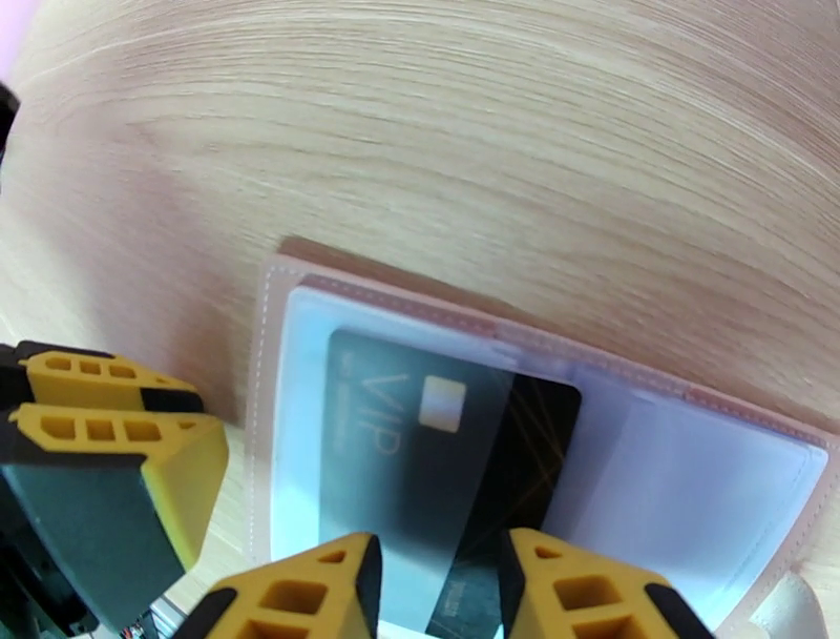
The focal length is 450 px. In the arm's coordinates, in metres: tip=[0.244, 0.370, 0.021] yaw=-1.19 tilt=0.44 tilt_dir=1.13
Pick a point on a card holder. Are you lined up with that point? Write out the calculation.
Card holder: pixel (687, 482)
Going straight down, the gripper lands at: (454, 529)
Gap right in the picture ≈ 0.054 m
Gap up in the picture ≈ 0.014 m
Picture right, in the arm's axes = (cos(yaw), sin(yaw)) = (cos(-1.19), sin(-1.19)) = (0.372, -0.928)
Picture up, in the arm's axes = (-sin(yaw), cos(yaw)) = (0.928, 0.372)
Move = gap right × picture right + gap up × picture up = 0.054 × (0.372, -0.928) + 0.014 × (0.928, 0.372) = (0.033, -0.045) m
Goal = tip + move = (0.244, 0.370) + (0.033, -0.045) = (0.277, 0.325) m
Length of the move = √(0.033² + (-0.045)²) = 0.056 m
Lined up (within 0.02 m)? 0.056 ≥ 0.02, so no
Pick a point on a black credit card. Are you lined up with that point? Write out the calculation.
Black credit card: pixel (444, 449)
Going straight down, the gripper lands at: (454, 529)
Gap right in the picture ≈ -0.002 m
Gap up in the picture ≈ 0.021 m
Picture right, in the arm's axes = (cos(yaw), sin(yaw)) = (cos(-1.19), sin(-1.19)) = (0.372, -0.928)
Picture up, in the arm's axes = (-sin(yaw), cos(yaw)) = (0.928, 0.372)
Move = gap right × picture right + gap up × picture up = -0.002 × (0.372, -0.928) + 0.021 × (0.928, 0.372) = (0.019, 0.010) m
Goal = tip + move = (0.244, 0.370) + (0.019, 0.010) = (0.263, 0.380) m
Length of the move = √(0.019² + 0.010²) = 0.021 m
Lined up (within 0.02 m)? 0.021 ≥ 0.02, so no
